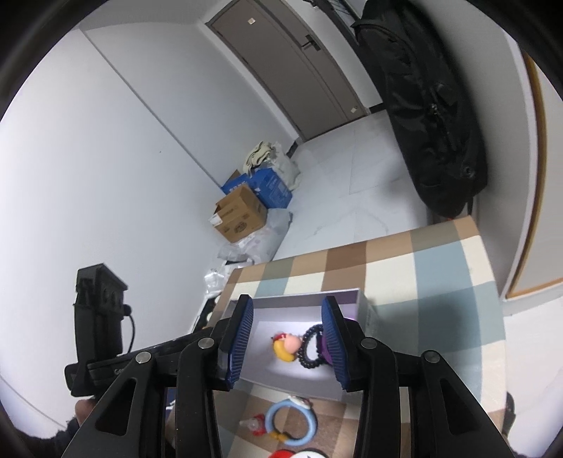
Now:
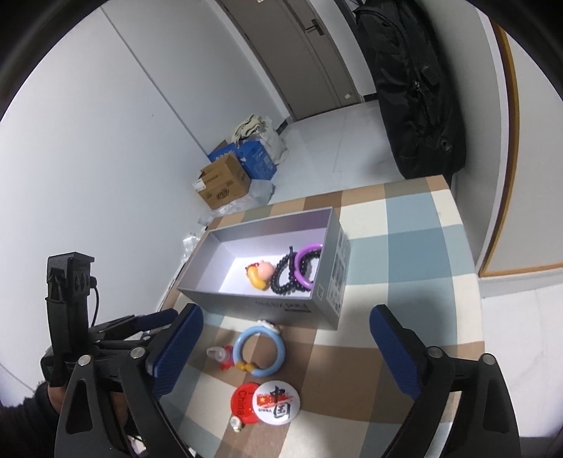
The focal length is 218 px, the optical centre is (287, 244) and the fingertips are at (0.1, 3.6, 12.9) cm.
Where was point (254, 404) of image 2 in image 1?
out of view
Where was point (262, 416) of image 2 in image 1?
out of view
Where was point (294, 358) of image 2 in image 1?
[325, 430]
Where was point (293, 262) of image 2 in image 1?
[321, 343]
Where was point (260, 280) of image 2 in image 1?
[288, 354]
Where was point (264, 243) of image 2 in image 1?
[289, 313]
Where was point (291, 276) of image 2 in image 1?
[319, 354]
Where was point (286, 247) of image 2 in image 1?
[313, 320]
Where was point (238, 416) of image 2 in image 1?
out of view
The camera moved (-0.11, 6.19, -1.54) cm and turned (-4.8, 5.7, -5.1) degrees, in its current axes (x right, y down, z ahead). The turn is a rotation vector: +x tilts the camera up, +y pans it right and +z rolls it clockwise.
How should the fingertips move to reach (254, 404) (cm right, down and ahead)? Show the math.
In image 1: out of view, so can't triangulate
Depth ~ 15.2 cm
Right of the camera ~ -2.9 cm
Down from the camera ~ 14.0 cm
Offset = (right, down, depth) - fingertips = (-2.9, 14.0, 15.2) - (0.1, 3.6, 12.9) = (-3.0, 10.4, 2.3) cm
Would the fingertips close on that exact spot? no
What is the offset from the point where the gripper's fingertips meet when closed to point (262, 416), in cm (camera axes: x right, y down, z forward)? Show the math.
In image 1: out of view, so can't triangulate
Depth ~ 14.3 cm
Right of the camera ~ -2.2 cm
Down from the camera ~ 14.8 cm
Offset = (right, down, depth) - fingertips = (-2.2, 14.8, 14.3) - (0.1, 3.6, 12.9) = (-2.3, 11.2, 1.4) cm
Would the fingertips close on that exact spot? no
